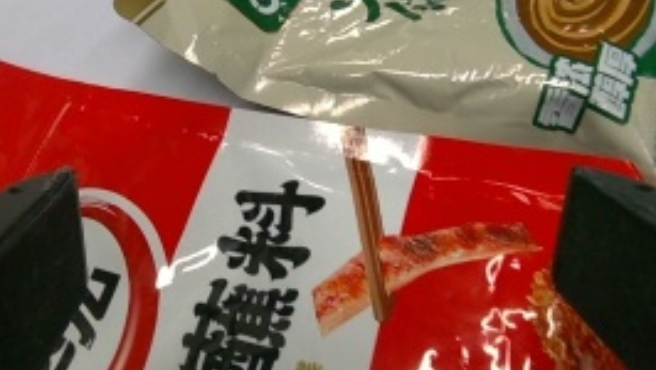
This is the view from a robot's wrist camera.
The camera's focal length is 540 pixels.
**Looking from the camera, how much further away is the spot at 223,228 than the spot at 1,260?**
81 mm

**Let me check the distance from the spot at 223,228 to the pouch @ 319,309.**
36 mm

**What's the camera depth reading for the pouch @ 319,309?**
126 mm

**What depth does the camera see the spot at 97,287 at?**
140 mm

